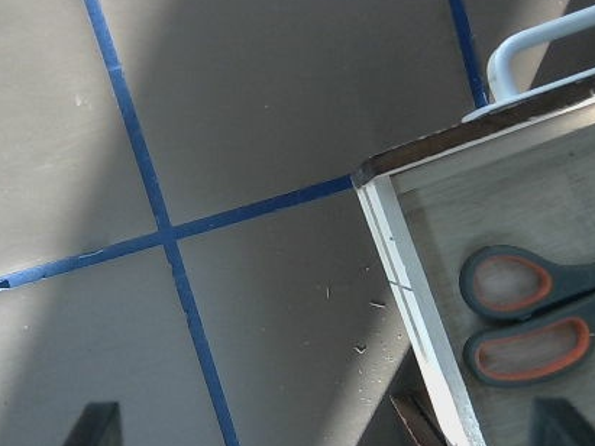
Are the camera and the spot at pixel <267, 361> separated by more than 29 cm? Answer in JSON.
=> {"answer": true}
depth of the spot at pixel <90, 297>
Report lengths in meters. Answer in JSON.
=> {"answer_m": 0.475}
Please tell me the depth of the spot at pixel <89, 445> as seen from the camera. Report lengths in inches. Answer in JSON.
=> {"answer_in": 4.6}
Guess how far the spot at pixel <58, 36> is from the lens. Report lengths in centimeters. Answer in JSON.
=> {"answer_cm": 45.7}
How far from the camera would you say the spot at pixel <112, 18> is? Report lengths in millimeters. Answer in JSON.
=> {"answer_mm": 458}
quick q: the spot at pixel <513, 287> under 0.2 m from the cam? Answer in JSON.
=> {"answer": false}
